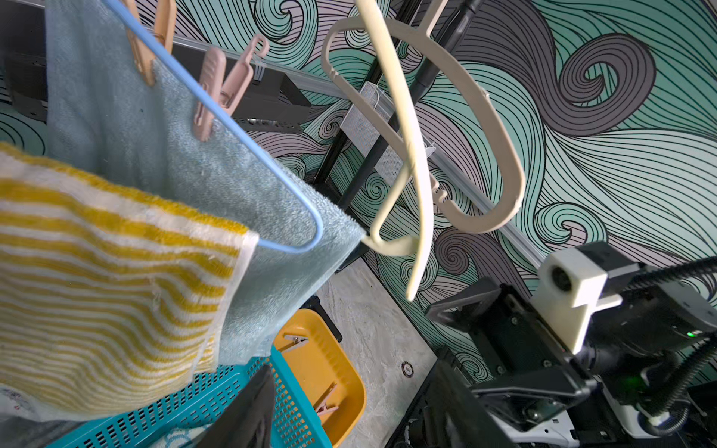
nearest pick (the spot at pixel 522,51, the spot at pixel 303,429): The spot at pixel 303,429
the spot at pixel 534,174 z distance from camera: 24 inches
the spot at pixel 481,246 depth from viewpoint: 28 inches
measured distance the spot at pixel 105,121 to the spot at pixel 522,51: 29 inches
